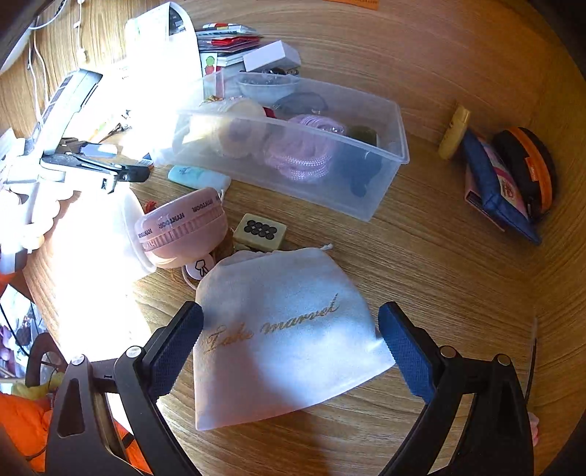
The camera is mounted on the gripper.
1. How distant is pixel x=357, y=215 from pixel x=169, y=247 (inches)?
5.9 in
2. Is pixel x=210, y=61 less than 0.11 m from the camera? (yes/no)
No
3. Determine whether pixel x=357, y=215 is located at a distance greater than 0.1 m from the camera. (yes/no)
Yes
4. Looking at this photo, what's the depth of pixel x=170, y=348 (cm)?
7.3 cm
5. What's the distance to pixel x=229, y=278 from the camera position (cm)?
11.4 cm
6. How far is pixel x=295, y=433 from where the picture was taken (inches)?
3.8 in
